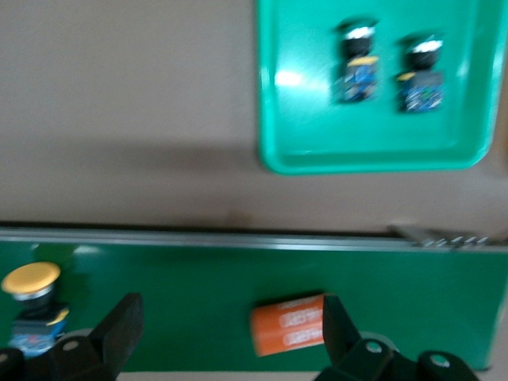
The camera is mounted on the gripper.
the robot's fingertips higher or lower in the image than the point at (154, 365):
higher
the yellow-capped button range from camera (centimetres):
28.3
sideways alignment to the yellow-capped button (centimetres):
left by 19.8
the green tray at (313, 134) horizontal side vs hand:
right
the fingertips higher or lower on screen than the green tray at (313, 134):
lower
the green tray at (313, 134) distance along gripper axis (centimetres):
19.4
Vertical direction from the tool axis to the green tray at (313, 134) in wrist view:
up
